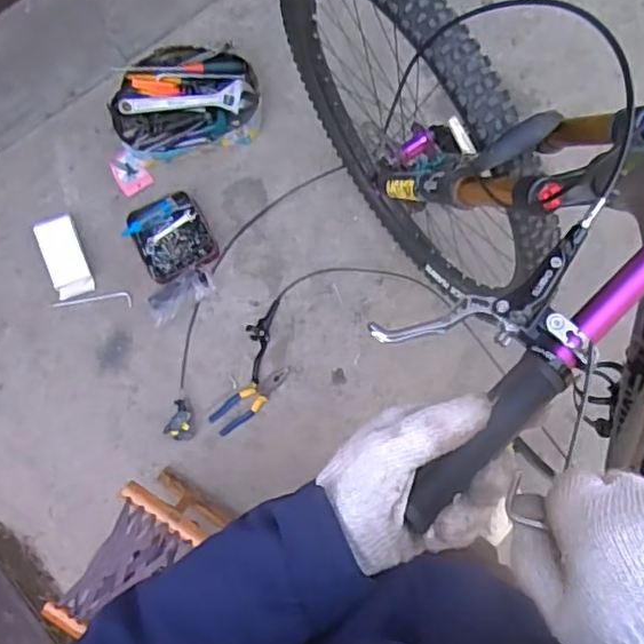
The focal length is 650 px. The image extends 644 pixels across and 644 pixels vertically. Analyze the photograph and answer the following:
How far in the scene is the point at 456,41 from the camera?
2.508 feet

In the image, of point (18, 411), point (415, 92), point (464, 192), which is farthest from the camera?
point (18, 411)

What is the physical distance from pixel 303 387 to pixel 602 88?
38.07 inches

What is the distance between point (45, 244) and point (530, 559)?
1.259m

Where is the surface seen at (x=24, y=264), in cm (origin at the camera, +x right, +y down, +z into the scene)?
(-62.3, -11.8, 138.0)

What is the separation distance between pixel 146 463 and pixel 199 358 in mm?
242

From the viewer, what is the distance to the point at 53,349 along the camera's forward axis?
137.1cm

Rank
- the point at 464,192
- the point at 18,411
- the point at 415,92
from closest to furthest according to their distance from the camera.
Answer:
1. the point at 464,192
2. the point at 415,92
3. the point at 18,411

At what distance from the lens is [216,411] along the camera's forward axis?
1363 millimetres

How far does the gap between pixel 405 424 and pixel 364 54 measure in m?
0.799

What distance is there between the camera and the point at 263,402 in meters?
1.353

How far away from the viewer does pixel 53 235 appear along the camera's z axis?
1353mm

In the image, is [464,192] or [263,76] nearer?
[464,192]

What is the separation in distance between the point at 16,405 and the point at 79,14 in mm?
859

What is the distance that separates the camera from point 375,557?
388 millimetres

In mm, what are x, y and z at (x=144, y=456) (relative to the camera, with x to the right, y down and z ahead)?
(-366, 279, 1338)

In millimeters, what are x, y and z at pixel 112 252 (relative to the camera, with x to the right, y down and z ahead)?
(-434, -143, 1367)

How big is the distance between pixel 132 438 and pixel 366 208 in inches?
27.42

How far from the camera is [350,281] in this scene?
140.2cm

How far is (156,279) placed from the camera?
4.493ft

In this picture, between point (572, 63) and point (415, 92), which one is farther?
point (572, 63)

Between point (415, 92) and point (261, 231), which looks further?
point (261, 231)

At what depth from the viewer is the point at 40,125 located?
1401 millimetres
